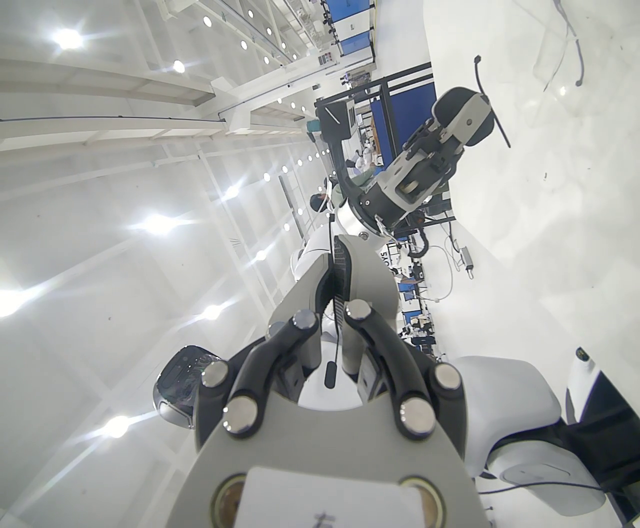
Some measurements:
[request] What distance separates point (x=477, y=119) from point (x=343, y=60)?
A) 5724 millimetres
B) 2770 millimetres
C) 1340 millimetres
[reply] A
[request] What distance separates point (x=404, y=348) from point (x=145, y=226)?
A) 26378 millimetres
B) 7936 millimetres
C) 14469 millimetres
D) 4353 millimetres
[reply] D
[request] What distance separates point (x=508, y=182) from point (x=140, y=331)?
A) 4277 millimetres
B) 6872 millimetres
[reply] A
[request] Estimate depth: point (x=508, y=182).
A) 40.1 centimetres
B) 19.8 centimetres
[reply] A
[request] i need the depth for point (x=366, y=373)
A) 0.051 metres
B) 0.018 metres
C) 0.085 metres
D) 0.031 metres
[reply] C
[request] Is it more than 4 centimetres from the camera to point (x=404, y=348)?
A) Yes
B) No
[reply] A
